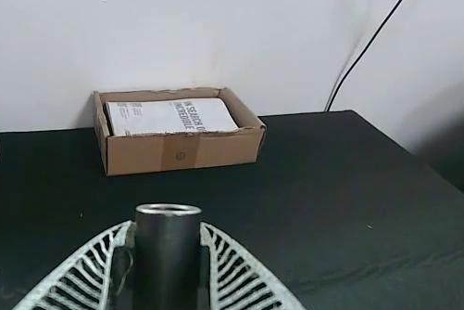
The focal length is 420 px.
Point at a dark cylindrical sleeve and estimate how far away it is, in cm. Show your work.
Location: (166, 272)
Edges: (134, 270), (199, 273)
Apparent size = √((199 − 134)² + (273 − 270)²) = 65 px
Real size ≈ 2.0 cm
Distance = focal length × real size ÷ apparent size = 420 × 2.0 ÷ 65 = 12.9 cm
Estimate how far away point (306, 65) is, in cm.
59.1
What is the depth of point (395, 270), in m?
0.395
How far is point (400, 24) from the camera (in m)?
0.591
